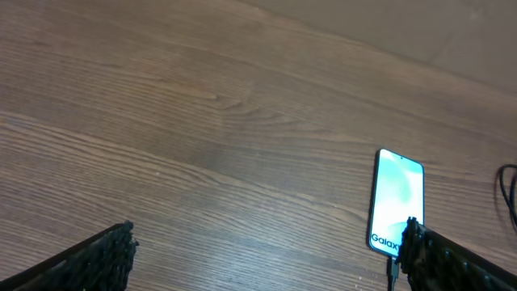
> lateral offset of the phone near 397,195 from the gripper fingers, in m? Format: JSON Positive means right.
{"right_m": 0.196}
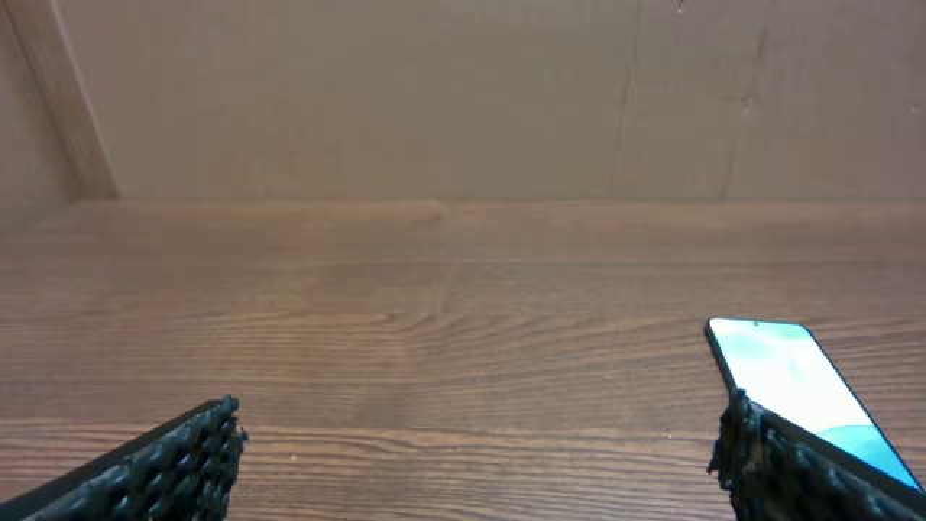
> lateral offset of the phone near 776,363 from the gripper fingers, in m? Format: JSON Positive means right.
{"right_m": 0.223}
